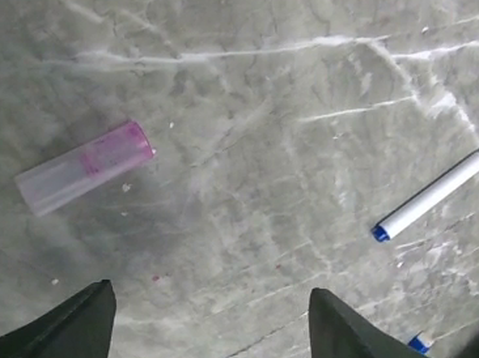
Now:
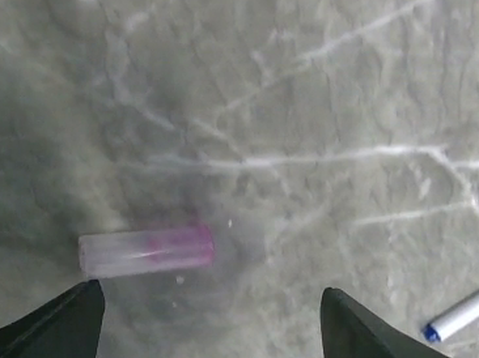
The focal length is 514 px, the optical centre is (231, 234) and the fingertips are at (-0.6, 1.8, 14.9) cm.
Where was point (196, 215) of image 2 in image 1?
[135, 116]
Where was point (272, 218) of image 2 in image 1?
[215, 118]
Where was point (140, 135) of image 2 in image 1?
[66, 28]
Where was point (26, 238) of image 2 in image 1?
out of view
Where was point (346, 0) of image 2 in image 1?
out of view
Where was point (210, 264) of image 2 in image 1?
[154, 169]
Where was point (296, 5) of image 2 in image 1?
out of view
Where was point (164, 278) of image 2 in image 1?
[110, 188]
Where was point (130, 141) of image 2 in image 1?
[55, 36]
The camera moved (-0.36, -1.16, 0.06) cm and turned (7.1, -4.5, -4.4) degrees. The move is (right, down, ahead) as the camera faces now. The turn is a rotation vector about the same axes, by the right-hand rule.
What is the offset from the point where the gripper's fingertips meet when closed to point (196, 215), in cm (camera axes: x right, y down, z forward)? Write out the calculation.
In image 1: (135, 116)
Lens distortion: small
Corrected for the turn = (135, 116) rotated by (-7.1, 4.5, 4.4) degrees = (184, 177)
Shift in y = 177 − 215 = -38 px
Pixels from centre = 177 − 234 = -57 px
Depth = (focal length × move down − pixels from centre × move ahead) / shift = (514 × (-1.16) − (-57) × 0.06) / (-38) = (-596.24 − (-3.42)) / (-38) = -592.82 / (-38) = 15.6 cm
Right of the camera = (x − centre x) × depth / focal length = (196 − 231) × 15.6 / 514 = -1.1 cm
Down from the camera = (y − centre y) × depth / focal length = (215 − 234) × 15.6 / 514 = -0.6 cm
Offset = (right, down, depth) − fingertips = (-1.1, -0.6, 15.6) − (-0.6, 1.8, 14.9) = (-0.5, -2.4, 0.7) cm
Between the fingers? no
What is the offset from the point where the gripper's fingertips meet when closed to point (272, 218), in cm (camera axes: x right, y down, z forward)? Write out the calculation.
In image 1: (215, 118)
Lens distortion: small
Corrected for the turn = (215, 118) rotated by (-7.1, 4.5, 4.4) degrees = (262, 184)
Shift in y = 184 − 218 = -34 px
Pixels from centre = 184 − 234 = -50 px
Depth = (focal length × move down − pixels from centre × move ahead) / shift = (514 × (-1.16) − (-50) × 0.06) / (-34) = (-596.24 − (-3)) / (-34) = -593.24 / (-34) = 17.4 cm
Right of the camera = (x − centre x) × depth / focal length = (272 − 231) × 17.4 / 514 = 1.4 cm
Down from the camera = (y − centre y) × depth / focal length = (218 − 234) × 17.4 / 514 = -0.5 cm
Offset = (right, down, depth) − fingertips = (1.4, -0.5, 17.4) − (-0.6, 1.8, 14.9) = (2.0, -2.3, 2.5) cm
Between the fingers? no
